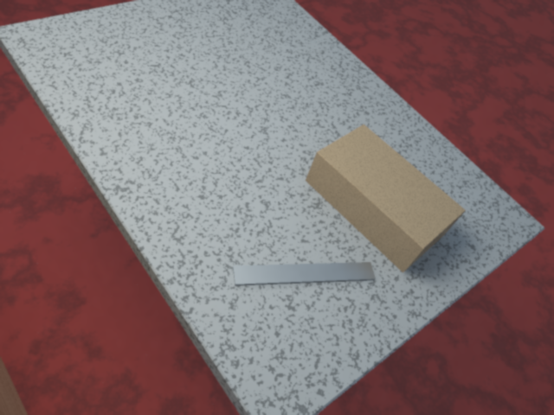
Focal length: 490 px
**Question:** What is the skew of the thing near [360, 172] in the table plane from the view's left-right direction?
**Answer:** ~47°

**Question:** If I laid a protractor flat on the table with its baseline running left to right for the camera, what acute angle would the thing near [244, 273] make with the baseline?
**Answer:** ~9°

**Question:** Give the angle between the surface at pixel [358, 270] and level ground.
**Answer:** ~0°

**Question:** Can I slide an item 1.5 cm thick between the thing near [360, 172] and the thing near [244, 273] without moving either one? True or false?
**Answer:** true

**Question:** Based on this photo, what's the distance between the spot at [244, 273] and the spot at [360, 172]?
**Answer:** ~20.0 cm

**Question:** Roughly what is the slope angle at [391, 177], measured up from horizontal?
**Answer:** ~0°

